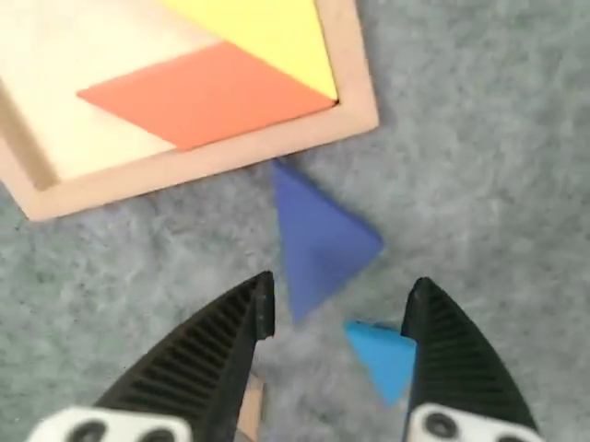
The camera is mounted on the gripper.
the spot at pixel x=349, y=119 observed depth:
0.127m
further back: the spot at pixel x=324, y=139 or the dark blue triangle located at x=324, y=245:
the dark blue triangle located at x=324, y=245
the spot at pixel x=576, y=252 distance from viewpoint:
0.154m
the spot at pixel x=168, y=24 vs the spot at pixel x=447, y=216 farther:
the spot at pixel x=447, y=216
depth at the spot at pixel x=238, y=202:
0.150m
